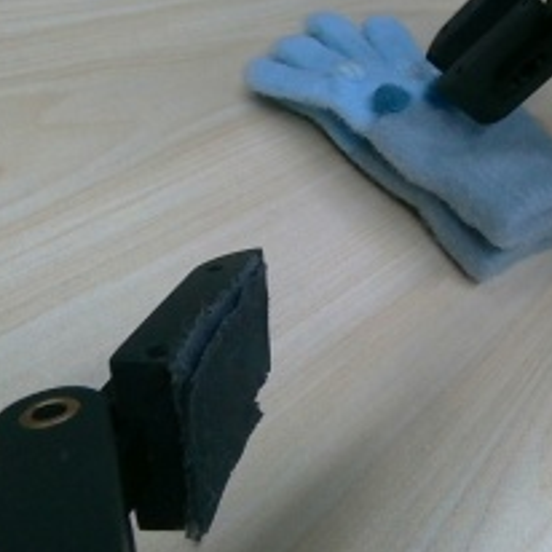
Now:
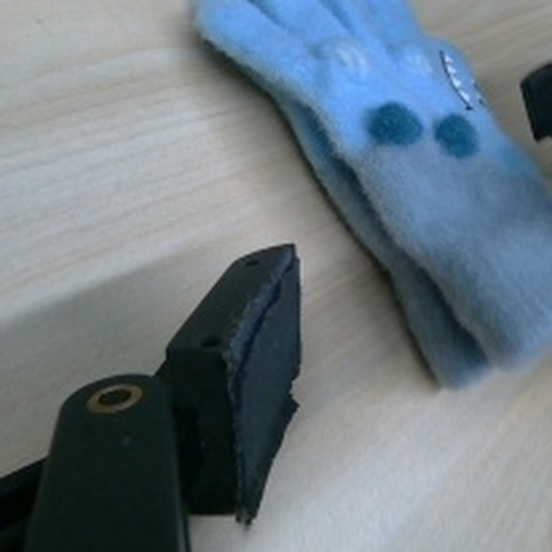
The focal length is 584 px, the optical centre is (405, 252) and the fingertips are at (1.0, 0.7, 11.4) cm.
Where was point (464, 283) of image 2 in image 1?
[459, 192]
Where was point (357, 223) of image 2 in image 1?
[384, 180]
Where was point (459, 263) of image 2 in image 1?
[453, 179]
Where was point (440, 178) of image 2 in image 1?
[433, 126]
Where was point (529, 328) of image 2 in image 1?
[511, 209]
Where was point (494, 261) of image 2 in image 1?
[479, 172]
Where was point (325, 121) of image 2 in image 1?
[340, 113]
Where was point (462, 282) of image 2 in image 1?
[458, 192]
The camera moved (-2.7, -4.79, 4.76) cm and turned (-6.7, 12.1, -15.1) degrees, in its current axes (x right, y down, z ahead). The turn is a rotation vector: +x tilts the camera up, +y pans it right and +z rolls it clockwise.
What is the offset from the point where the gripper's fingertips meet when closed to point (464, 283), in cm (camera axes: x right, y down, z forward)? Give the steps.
Same point in image 1: (459, 192)
Lens distortion: small
With the camera's turn undone = (459, 192) rotated by (6.7, -12.1, 15.1) degrees = (360, 123)
Disparity in y = 123 - 283 = -160 px
Pixels from centre = 123 - 252 = -129 px
Depth = (focal length * move down - pixels from centre * move ahead) / disparity = (584 * (-4.79) - (-129) * 4.76) / (-160) = (-2797.36 - (-614.04)) / (-160) = -2183.32 / (-160) = 13.6 cm
Right of the camera = (x - centre x) * depth / focal length = (464 - 405) * 13.6 / 584 = 1.4 cm
Down from the camera = (y - centre y) * depth / focal length = (283 - 252) * 13.6 / 584 = 0.7 cm
Offset = (right, down, depth) - fingertips = (1.4, 0.7, 13.6) - (1.0, 0.7, 11.4) = (0.4, 0.0, 2.2) cm
Is that point where the fingertips would close? no
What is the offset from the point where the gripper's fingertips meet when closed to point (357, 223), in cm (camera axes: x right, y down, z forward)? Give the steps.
Same point in image 1: (384, 180)
Lens distortion: small
With the camera's turn undone = (384, 180) rotated by (6.7, -12.1, 15.1) degrees = (287, 87)
Disparity in y = 87 - 223 = -136 px
Pixels from centre = 87 - 252 = -165 px
Depth = (focal length * move down - pixels from centre * move ahead) / disparity = (584 * (-4.79) - (-165) * 4.76) / (-136) = (-2797.36 - (-785.4)) / (-136) = -2011.96 / (-136) = 14.8 cm
Right of the camera = (x - centre x) * depth / focal length = (357 - 405) * 14.8 / 584 = -1.2 cm
Down from the camera = (y - centre y) * depth / focal length = (223 - 252) * 14.8 / 584 = -0.7 cm
Offset = (right, down, depth) - fingertips = (-1.2, -0.7, 14.8) - (1.0, 0.7, 11.4) = (-2.2, -1.4, 3.4) cm
Is that point where the fingertips would close? no
